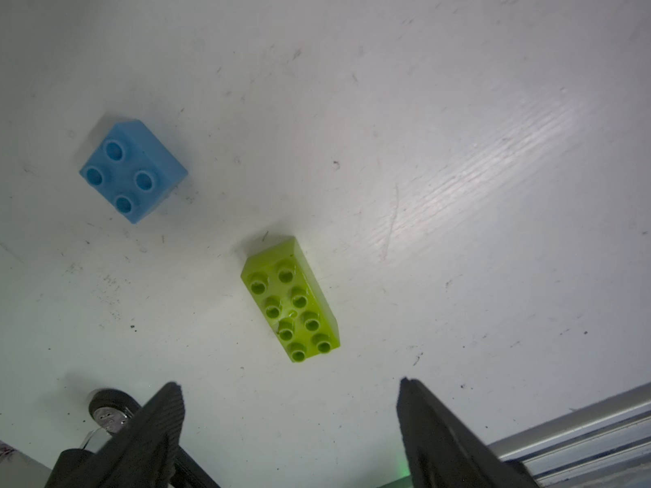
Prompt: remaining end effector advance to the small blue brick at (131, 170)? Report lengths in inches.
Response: 2.4 inches.

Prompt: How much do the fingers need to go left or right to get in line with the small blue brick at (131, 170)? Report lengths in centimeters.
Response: Left: 7.3 centimeters.

